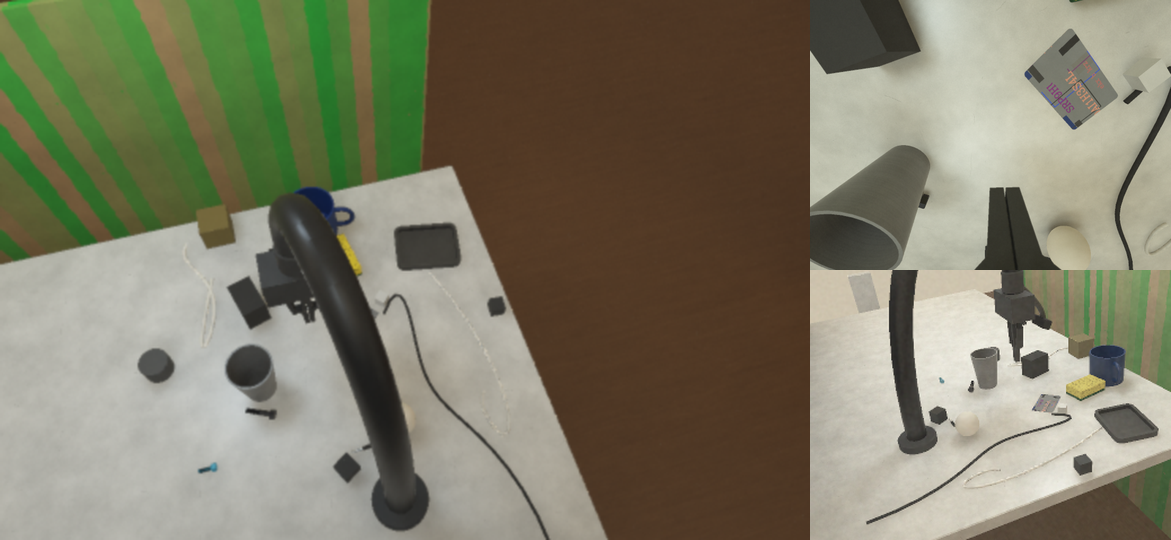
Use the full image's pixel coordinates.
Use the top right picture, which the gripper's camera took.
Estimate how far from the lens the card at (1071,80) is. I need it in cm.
16.6 cm.

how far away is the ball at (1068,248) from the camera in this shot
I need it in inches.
8.6 in.

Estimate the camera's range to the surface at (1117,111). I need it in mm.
181 mm.

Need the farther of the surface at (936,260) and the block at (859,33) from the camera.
The surface at (936,260).

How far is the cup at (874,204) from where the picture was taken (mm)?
118 mm.

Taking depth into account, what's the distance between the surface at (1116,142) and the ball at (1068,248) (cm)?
14.7 cm.

